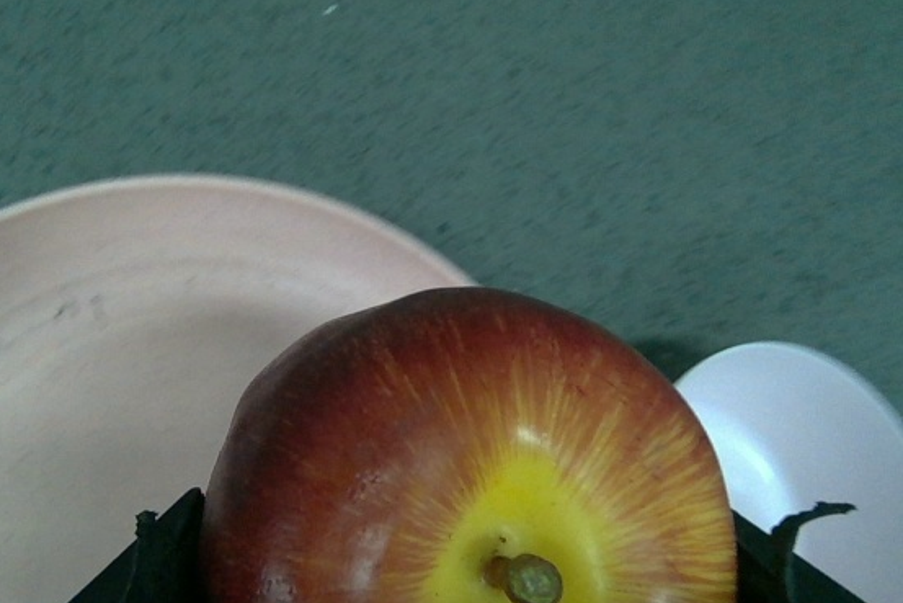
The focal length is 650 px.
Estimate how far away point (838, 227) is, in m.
0.30
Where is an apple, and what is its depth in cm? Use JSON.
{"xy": [469, 544], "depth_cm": 7.3}
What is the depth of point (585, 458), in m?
0.08
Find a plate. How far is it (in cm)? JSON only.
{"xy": [59, 360], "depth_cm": 18.1}
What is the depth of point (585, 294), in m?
0.25
